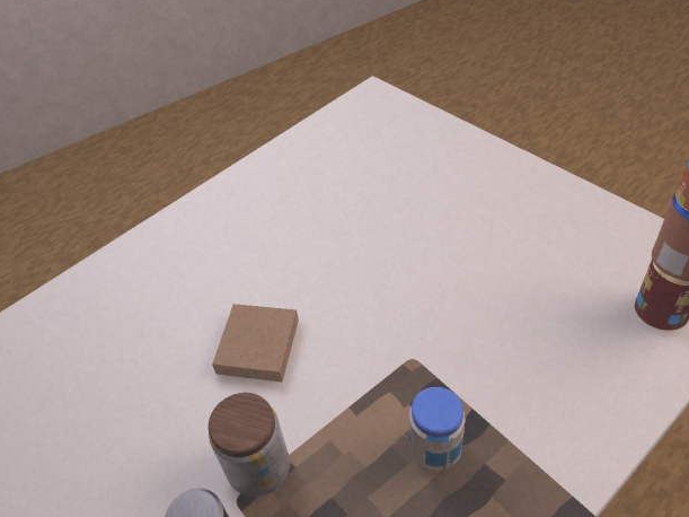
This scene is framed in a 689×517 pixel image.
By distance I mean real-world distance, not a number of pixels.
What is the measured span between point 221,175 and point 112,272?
29.0 cm

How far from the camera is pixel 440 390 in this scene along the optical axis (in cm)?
82.5

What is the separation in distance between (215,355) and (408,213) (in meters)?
0.426

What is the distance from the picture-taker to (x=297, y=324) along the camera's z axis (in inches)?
40.64

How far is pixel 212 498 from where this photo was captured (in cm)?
73.4

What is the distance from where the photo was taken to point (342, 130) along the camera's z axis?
53.25 inches

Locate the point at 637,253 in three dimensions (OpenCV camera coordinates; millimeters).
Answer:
(465, -8, 1081)

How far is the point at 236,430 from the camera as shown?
78.4 cm

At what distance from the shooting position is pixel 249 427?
0.785 meters

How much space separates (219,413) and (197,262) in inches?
15.65

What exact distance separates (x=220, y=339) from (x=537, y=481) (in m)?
0.494

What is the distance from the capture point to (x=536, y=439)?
0.885m

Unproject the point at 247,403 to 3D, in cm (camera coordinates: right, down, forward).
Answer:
(-11.8, 17.6, 80.7)

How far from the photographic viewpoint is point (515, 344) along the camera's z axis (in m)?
0.983

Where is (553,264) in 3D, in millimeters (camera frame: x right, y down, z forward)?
(332, 10, 1078)

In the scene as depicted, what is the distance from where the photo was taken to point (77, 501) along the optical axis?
2.850 ft
